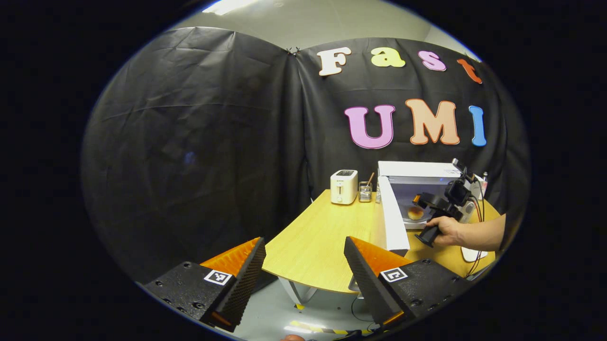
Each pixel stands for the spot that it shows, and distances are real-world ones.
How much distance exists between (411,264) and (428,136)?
2.983 ft

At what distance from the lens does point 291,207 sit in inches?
37.20

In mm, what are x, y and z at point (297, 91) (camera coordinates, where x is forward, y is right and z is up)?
(900, -40, 641)

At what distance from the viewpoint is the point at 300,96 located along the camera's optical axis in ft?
3.03

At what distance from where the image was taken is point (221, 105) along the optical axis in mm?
466

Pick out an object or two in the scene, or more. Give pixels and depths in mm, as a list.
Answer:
- cream two-slot toaster [344, 187]: 705 mm
- white microwave door [392, 217]: 201 mm
- light wooden table [323, 241]: 459 mm

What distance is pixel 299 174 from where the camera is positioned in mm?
1001

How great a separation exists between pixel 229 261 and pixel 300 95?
1092mm

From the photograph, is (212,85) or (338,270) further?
(212,85)

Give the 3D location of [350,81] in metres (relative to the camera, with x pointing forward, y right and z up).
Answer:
(0.776, 0.303, 0.677)

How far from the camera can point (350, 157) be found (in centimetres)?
91.4

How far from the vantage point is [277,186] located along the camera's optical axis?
30.01 inches

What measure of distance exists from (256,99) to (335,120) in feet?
1.69

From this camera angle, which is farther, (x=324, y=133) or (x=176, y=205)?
(x=324, y=133)

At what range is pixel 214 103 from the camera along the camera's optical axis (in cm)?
44.0

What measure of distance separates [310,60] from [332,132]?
0.69 metres

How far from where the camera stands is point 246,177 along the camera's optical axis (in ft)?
1.96

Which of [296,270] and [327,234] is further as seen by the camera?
[327,234]
